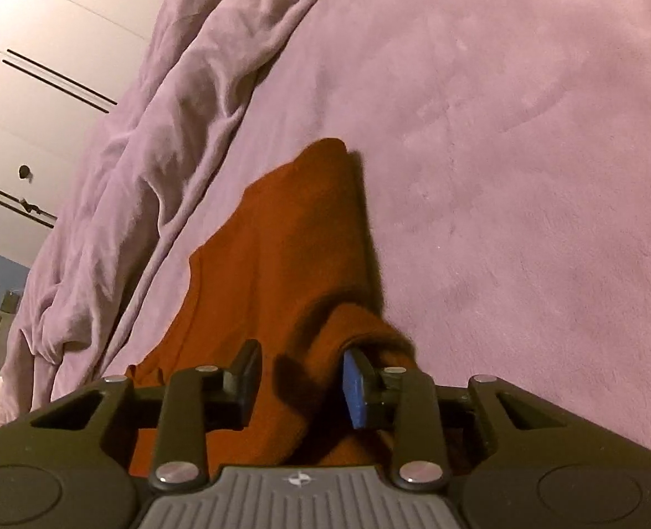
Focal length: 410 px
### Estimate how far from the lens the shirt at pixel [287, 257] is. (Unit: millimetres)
Maybe 198 millimeters.

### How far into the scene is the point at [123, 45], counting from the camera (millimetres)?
The camera is 1670 millimeters from the point at [123, 45].

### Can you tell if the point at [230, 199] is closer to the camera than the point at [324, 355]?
no

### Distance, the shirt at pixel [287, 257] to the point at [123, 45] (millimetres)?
Around 2074 millimeters, point to point.

